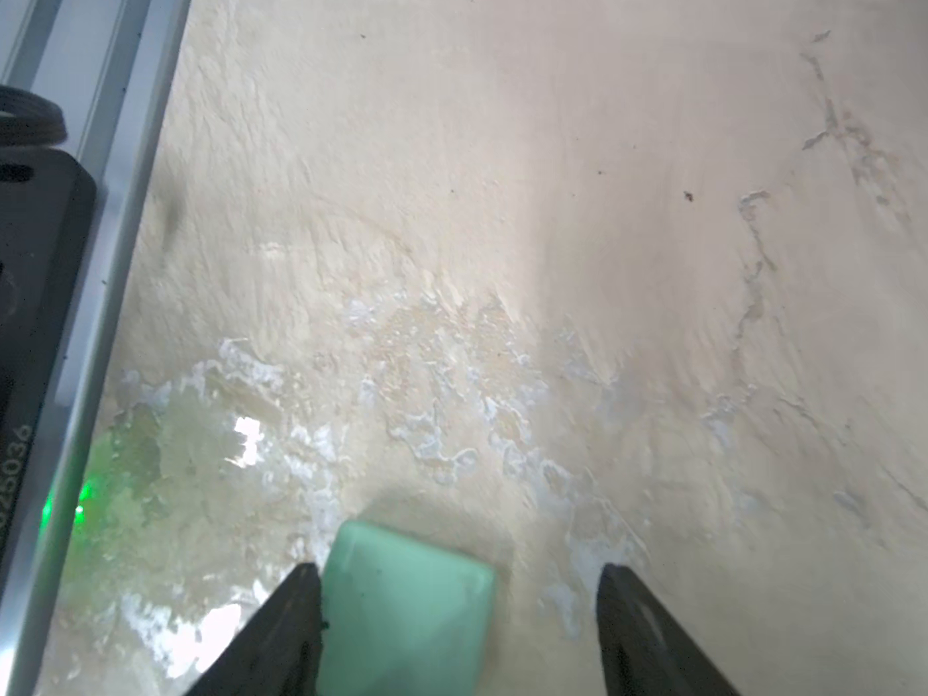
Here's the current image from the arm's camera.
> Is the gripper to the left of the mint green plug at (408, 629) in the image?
no
